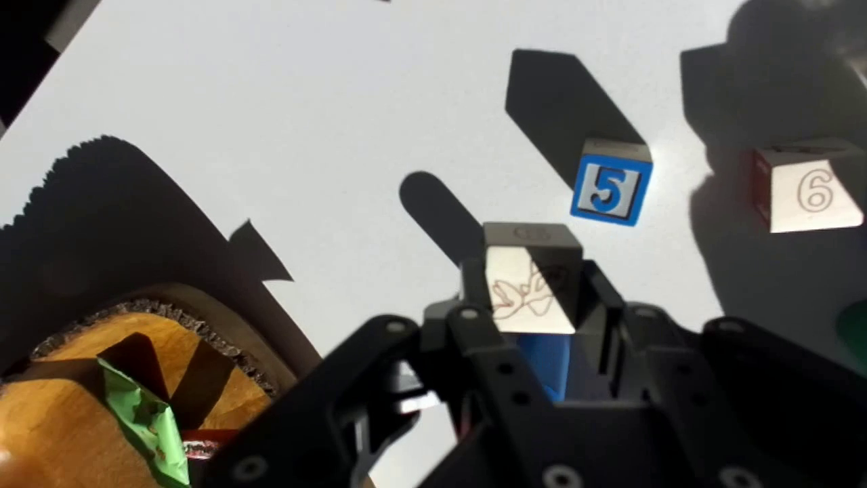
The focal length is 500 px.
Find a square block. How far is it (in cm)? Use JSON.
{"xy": [615, 165], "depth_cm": 21.0}
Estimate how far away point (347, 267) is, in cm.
31.5
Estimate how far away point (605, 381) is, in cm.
29.2
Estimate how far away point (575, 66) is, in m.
0.226
